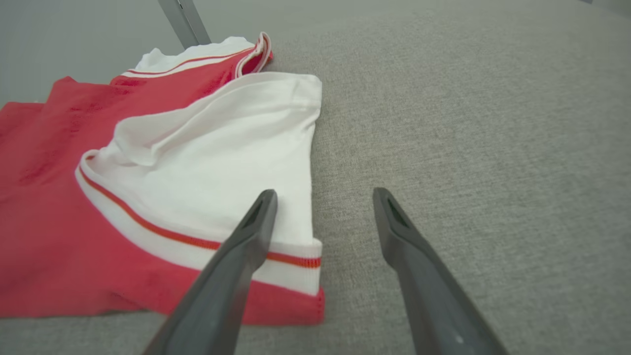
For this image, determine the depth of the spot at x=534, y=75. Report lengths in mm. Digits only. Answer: 165
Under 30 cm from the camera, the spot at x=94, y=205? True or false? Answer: true
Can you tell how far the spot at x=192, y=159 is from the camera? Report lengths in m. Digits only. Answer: 0.14
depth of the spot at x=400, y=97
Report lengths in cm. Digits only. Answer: 17
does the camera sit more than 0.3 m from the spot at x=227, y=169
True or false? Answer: false
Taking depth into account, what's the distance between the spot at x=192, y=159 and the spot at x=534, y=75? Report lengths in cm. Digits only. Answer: 24
